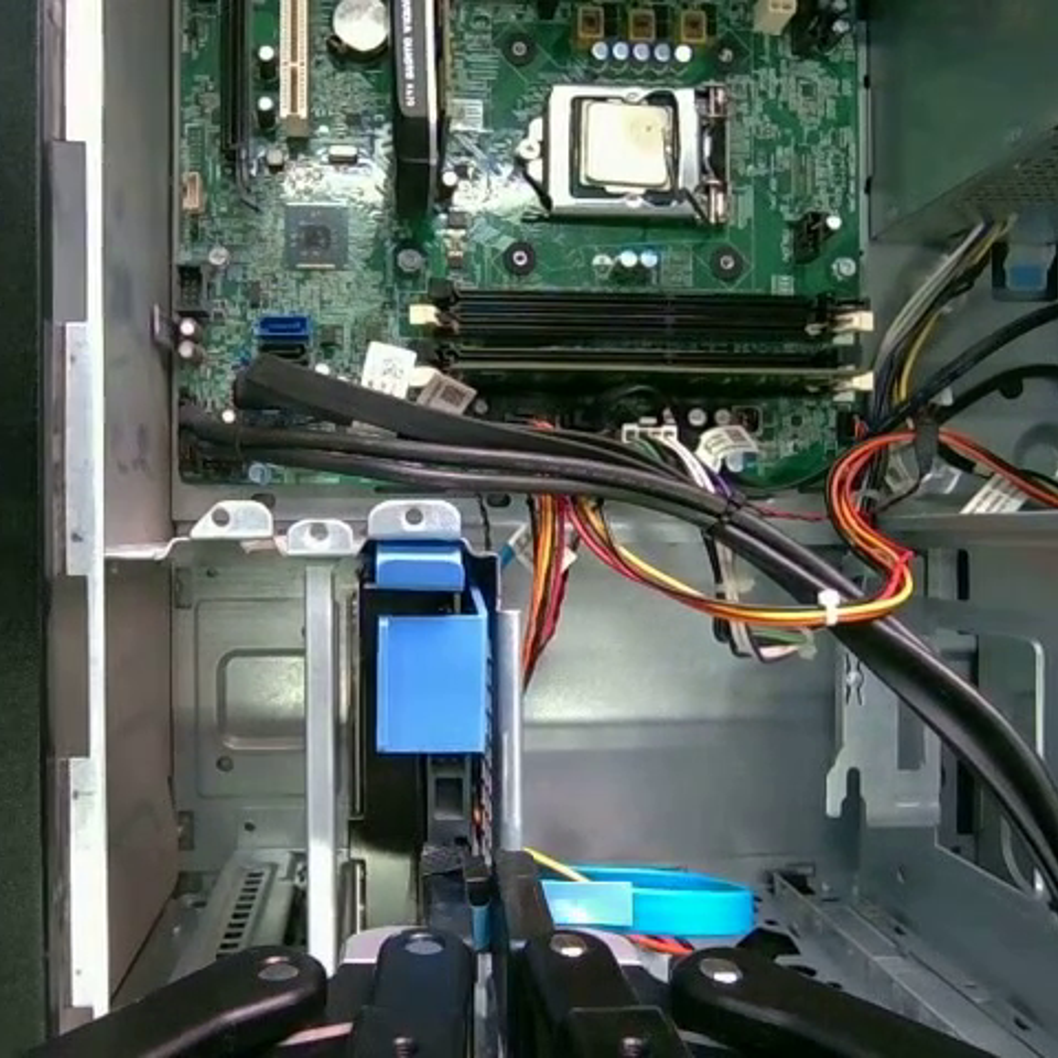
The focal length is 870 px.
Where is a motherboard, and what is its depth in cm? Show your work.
Location: (587, 208)
Endpoints: (179, 235), (858, 235)
Apparent size = 858 − 179 = 679 px
Real size ≈ 24.4 cm
Distance from the camera = focal length × real size / apparent size = 870 × 24.4 / 679 = 31.3 cm
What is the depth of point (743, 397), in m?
0.313
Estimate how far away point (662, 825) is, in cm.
32.8
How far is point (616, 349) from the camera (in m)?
0.303
